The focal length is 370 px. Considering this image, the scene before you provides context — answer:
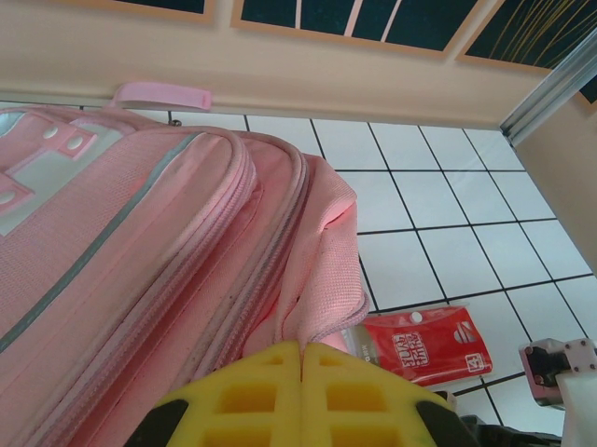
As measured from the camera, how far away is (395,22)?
0.484 m

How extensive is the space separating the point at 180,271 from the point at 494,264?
0.486m

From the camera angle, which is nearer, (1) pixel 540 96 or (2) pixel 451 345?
(2) pixel 451 345

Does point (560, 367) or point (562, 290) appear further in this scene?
point (562, 290)

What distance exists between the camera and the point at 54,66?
41.7cm

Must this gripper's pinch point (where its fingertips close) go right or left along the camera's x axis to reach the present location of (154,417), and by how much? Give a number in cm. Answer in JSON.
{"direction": "left", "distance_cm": 2.5}

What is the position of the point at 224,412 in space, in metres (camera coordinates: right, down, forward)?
(-0.013, 0.035, 0.068)

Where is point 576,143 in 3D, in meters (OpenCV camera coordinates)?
(0.497, -0.145, 0.648)

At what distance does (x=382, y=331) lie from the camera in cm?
39.6

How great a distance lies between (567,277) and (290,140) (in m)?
0.453

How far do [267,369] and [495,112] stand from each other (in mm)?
785

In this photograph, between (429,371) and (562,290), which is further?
(562,290)

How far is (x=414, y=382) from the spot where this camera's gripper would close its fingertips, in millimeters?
328

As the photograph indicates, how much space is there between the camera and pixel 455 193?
56.2cm

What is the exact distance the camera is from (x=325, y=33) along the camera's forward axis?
1.550 feet

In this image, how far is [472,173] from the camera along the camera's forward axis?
1.971ft

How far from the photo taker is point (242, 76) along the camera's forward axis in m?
0.497

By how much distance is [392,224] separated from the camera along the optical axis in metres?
0.487

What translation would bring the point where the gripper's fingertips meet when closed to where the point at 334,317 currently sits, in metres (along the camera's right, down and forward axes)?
(0.008, -0.011, 0.000)

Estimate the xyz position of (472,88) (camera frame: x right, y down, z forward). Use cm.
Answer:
(30.4, -23.7, 63.3)

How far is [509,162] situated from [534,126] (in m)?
0.130

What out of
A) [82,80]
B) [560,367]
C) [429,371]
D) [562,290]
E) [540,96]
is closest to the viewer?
[560,367]

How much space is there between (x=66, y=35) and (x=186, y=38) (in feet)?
0.410

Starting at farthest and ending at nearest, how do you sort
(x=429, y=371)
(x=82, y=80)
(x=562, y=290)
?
1. (x=562, y=290)
2. (x=82, y=80)
3. (x=429, y=371)

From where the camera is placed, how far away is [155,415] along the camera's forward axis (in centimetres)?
6.1

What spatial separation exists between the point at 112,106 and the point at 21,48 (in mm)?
100

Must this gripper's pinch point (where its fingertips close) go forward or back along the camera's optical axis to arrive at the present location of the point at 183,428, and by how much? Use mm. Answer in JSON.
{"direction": "back", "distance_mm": 36}
